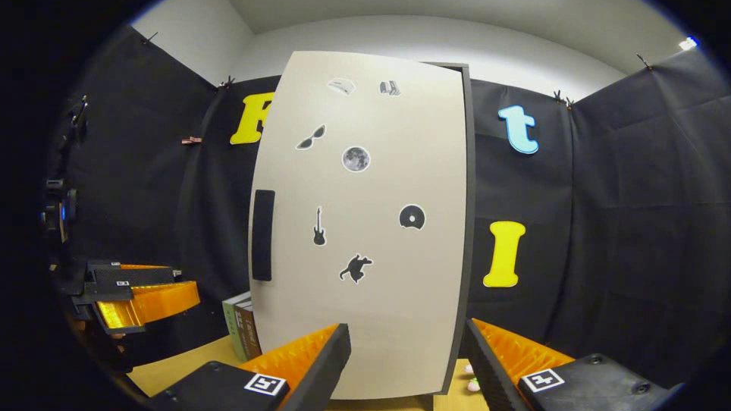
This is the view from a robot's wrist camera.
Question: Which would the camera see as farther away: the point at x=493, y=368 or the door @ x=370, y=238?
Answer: The door @ x=370, y=238 is the farther one.

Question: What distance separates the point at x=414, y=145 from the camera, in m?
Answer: Around 0.387m.

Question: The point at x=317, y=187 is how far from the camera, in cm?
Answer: About 36.5cm.

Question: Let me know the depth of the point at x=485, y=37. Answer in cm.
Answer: I'd say 102.5cm.

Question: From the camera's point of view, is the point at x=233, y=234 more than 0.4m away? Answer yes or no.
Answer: Yes

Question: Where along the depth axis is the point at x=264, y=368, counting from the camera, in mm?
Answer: Approximately 83mm.

